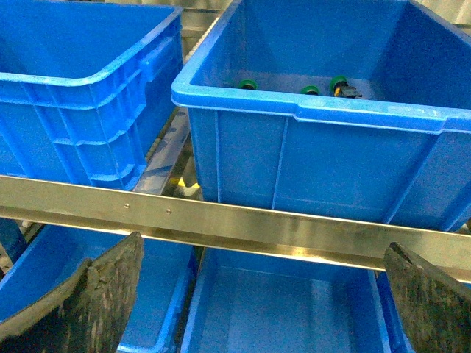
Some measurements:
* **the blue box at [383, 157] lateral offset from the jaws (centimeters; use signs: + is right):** 13.8
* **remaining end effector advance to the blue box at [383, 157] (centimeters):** 18.4
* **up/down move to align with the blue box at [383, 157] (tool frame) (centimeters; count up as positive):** -5.6
